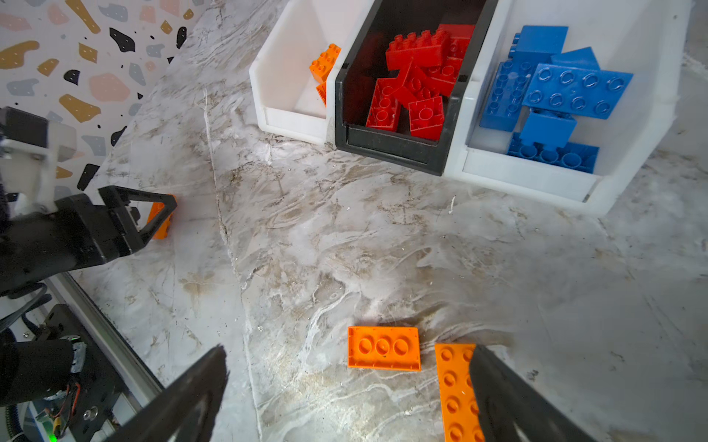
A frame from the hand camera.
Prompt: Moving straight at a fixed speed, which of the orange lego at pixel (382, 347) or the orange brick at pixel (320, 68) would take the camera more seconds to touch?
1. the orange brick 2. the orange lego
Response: 1

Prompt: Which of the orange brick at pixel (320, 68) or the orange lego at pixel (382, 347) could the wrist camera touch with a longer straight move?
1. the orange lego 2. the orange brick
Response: 2

